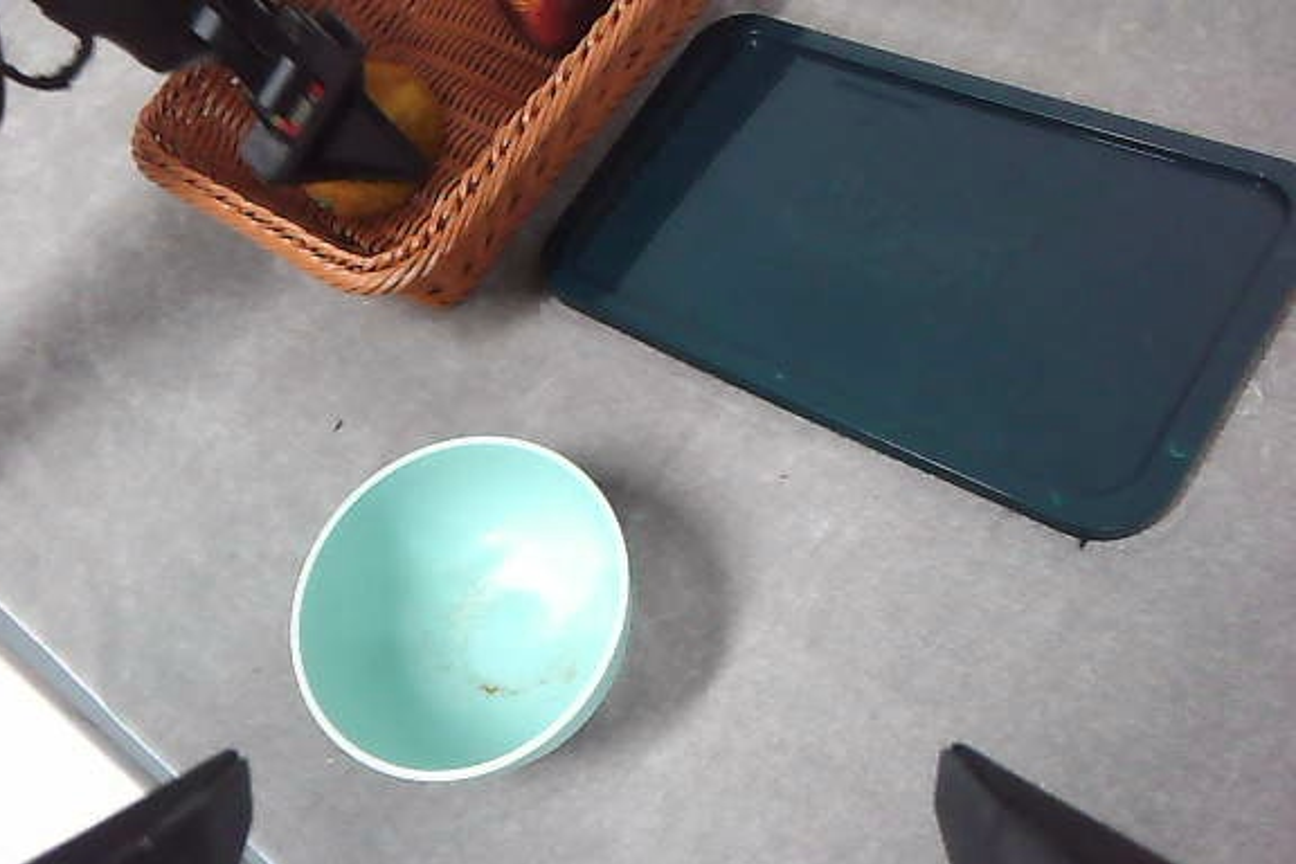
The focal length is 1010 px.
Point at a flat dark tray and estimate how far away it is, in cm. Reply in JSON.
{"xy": [937, 257], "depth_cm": 39.5}
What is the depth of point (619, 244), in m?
0.441
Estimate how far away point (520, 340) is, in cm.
43.9
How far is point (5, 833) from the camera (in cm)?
41.4
